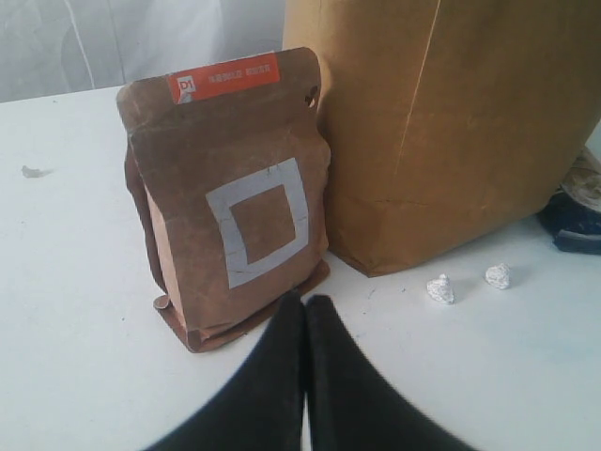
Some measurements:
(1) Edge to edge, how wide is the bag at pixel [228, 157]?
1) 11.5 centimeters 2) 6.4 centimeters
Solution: 1)
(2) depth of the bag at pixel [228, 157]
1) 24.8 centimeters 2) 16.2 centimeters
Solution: 1)
